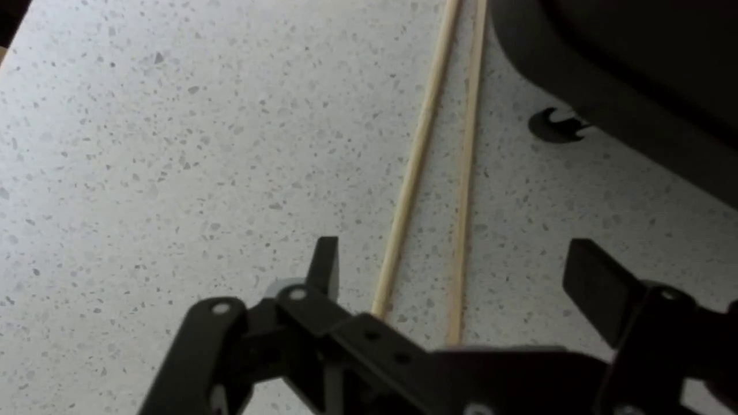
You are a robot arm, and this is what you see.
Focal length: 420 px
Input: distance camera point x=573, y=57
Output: about 10.6 cm
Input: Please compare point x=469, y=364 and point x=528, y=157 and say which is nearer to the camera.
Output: point x=469, y=364
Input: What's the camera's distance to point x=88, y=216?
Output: about 20.0 cm
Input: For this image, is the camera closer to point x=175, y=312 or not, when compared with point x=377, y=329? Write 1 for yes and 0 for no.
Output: 0
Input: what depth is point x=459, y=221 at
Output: about 19.6 cm
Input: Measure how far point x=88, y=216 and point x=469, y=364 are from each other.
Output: about 19.3 cm
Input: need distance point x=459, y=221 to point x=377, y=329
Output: about 11.2 cm
